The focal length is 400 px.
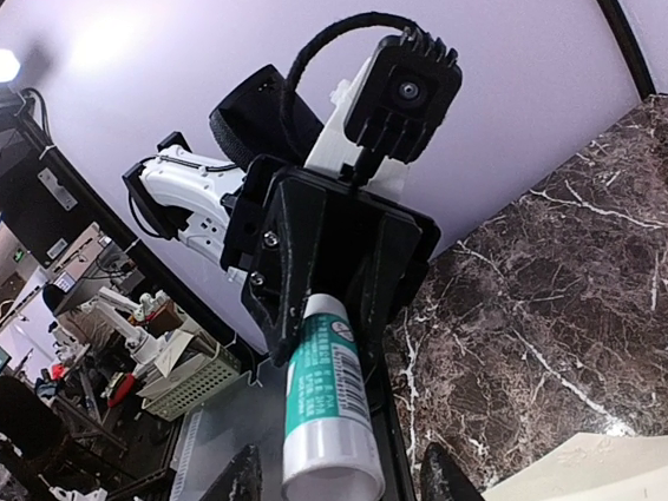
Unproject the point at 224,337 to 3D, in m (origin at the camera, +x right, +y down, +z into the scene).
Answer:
(-0.227, 0.180, 0.806)

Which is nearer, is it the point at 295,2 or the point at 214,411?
the point at 295,2

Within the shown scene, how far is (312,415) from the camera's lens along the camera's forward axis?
0.089m

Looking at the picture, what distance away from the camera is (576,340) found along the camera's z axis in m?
0.382

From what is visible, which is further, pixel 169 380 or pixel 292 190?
pixel 169 380

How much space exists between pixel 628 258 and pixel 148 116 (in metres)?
0.752

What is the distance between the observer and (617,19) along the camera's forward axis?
0.556 m

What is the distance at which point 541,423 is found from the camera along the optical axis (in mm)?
340

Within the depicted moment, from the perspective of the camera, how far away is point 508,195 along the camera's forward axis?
710mm

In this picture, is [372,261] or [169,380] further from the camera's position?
[169,380]

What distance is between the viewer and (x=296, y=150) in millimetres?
246

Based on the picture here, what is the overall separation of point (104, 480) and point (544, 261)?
9.707 ft

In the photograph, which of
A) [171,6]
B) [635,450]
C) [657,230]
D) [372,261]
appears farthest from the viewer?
[171,6]

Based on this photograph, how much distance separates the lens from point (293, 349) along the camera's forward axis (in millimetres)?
124

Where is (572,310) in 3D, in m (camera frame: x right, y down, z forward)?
(0.280, 0.070, 0.415)

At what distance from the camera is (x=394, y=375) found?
543mm

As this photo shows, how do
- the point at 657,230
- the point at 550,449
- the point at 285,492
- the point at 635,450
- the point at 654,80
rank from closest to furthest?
the point at 285,492, the point at 635,450, the point at 550,449, the point at 657,230, the point at 654,80

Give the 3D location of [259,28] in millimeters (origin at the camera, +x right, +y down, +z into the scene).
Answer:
(-121, -356, 577)

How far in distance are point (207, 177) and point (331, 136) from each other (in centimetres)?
22.6

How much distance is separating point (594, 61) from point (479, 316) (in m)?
0.558

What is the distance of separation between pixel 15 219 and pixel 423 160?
32.95 inches

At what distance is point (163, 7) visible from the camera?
1.800 feet

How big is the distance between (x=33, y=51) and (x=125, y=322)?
927mm
